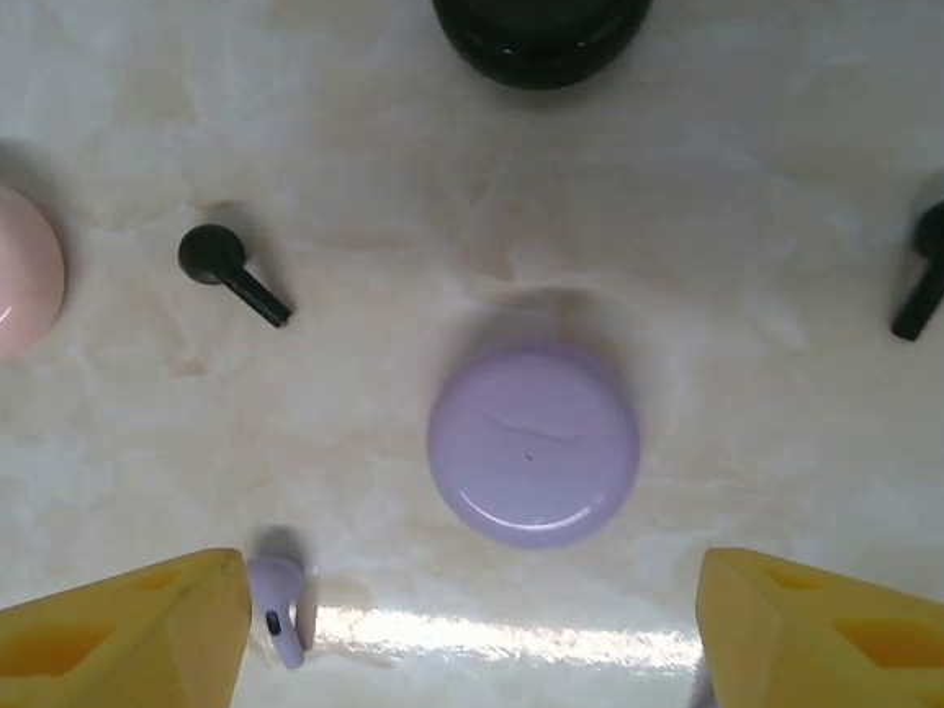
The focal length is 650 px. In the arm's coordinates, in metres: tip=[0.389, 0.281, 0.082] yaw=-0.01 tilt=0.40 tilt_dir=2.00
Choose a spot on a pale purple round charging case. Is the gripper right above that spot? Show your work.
Pale purple round charging case: pixel (532, 443)
Going straight down, the gripper lands at: (511, 476)
Gap right in the image ≈ 0.004 m
Gap up in the image ≈ 0.008 m
Image right, in the arm's axes = (cos(yaw), sin(yaw)) = (cos(-0.01), sin(-0.01)) = (1.000, -0.010)
Image up, in the arm's axes = (-sin(yaw), cos(yaw)) = (0.010, 1.000)
Move = gap right * image right + gap up * image up = 0.004 * (1.000, -0.010) + 0.008 * (0.010, 1.000) = (0.004, 0.008) m
Target = tip + move = (0.389, 0.281) + (0.004, 0.008) = (0.393, 0.289) m
Length of the move = sqrt(0.004^2 + 0.008^2) = 0.009 m
Lined up (within 0.02 m)? 0.009 < 0.02, so yes
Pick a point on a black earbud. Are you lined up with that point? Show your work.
Black earbud: pixel (213, 255)
Going straight down, the gripper lands at: (511, 476)
Gap right in the image ≈ -0.075 m
Gap up in the image ≈ 0.049 m
Image right, in the arm's axes = (cos(yaw), sin(yaw)) = (cos(-0.01), sin(-0.01)) = (1.000, -0.010)
Image up, in the arm's axes = (-sin(yaw), cos(yaw)) = (0.010, 1.000)
Move = gap right * image right + gap up * image up = -0.075 * (1.000, -0.010) + 0.049 * (0.010, 1.000) = (-0.075, 0.050) m
Target = tip + move = (0.389, 0.281) + (-0.075, 0.050) = (0.314, 0.331) m
Length of the move = sqrt((-0.075)^2 + 0.050^2) = 0.090 m
Lined up (within 0.02 m)? 0.090 >= 0.02, so no
